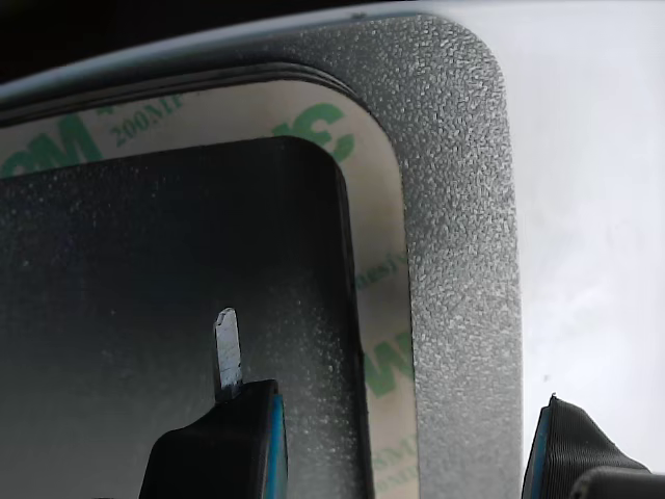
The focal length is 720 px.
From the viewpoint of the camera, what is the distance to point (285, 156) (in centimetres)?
15.1

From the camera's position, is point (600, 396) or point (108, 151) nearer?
point (108, 151)

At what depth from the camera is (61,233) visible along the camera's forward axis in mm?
154

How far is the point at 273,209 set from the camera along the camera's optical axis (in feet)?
0.51

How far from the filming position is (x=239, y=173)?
0.15 m

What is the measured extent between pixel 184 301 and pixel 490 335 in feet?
0.24

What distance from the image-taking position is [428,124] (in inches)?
5.91

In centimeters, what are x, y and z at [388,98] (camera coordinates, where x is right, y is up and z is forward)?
(0.9, 3.5, 14.7)

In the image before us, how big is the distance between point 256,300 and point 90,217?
4.3cm

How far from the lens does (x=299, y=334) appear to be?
0.17 meters

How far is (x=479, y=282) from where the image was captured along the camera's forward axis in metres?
0.16

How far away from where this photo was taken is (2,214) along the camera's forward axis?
151 millimetres

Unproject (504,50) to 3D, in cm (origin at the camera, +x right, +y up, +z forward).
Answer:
(3.5, 4.7, 14.7)

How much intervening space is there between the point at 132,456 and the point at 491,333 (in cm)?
9.9

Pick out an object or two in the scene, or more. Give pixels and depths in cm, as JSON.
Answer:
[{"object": "textured mat", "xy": [457, 208], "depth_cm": 15.7}]

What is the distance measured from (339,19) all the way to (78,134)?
5.8 centimetres
